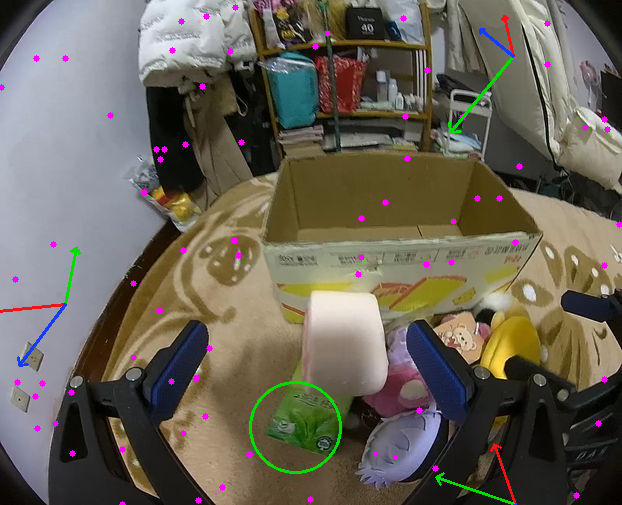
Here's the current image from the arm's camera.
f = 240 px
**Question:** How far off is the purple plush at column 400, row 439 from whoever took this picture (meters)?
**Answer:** Approx. 0.117 m.

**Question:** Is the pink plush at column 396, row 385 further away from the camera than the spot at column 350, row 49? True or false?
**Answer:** False.

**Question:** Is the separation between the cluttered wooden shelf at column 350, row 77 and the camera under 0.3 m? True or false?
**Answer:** False.

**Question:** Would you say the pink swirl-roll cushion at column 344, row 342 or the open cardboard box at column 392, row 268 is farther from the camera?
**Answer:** The open cardboard box.

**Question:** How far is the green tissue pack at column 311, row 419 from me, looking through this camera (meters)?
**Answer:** Approx. 0.148 m.

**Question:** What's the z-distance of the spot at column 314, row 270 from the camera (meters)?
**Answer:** Approx. 0.166 m.

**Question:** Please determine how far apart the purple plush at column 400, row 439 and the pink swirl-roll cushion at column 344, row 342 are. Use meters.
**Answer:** Approx. 0.084 m.

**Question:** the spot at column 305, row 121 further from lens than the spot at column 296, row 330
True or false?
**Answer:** True.

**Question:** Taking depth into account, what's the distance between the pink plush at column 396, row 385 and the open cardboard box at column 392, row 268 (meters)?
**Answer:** Approx. 0.086 m.

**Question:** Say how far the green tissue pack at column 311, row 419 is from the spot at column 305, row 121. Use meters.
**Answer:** Approx. 0.997 m.

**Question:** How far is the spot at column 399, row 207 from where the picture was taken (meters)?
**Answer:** Approx. 0.290 m.

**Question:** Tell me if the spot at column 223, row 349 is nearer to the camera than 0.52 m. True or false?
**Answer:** True.

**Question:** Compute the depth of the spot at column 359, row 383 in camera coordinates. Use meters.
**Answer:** Approx. 0.127 m.

